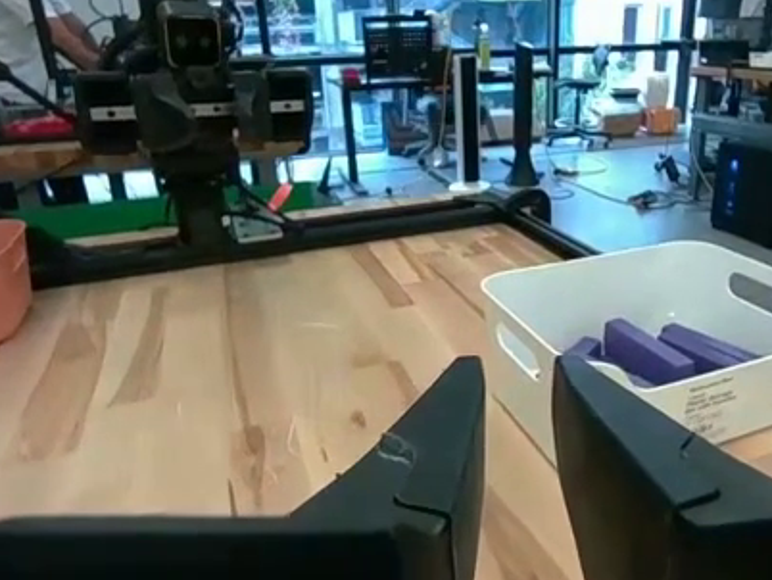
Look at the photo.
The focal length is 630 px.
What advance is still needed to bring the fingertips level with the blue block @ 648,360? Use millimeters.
262
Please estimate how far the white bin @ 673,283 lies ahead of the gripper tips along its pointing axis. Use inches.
14.0
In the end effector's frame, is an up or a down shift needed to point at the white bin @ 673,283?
down
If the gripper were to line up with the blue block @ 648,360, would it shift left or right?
right
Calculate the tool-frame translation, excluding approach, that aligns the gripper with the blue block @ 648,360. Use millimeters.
right 103, then down 132
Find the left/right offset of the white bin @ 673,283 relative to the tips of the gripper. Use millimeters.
right 145
